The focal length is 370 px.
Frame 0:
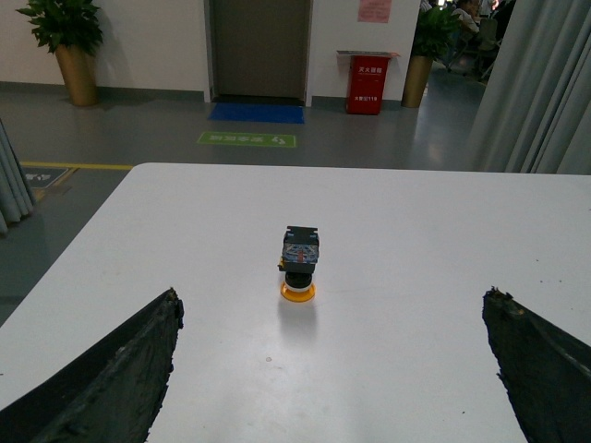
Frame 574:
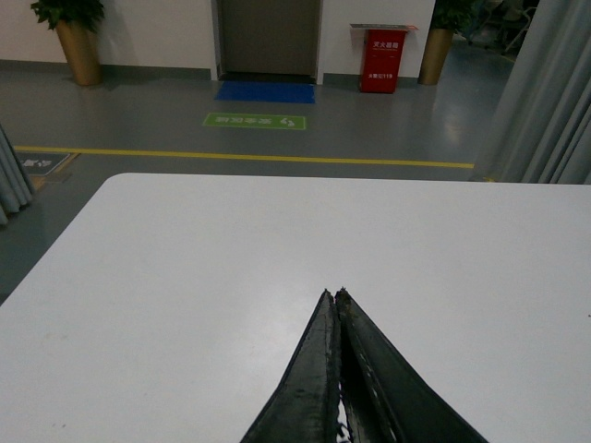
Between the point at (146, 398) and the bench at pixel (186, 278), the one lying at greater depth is the bench at pixel (186, 278).
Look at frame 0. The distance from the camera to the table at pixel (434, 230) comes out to 21.3 inches.
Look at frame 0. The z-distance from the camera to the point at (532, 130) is 46.1 inches.
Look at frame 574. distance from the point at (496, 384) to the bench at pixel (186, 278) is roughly 13.1 inches
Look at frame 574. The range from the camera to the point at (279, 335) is 14.3 inches.
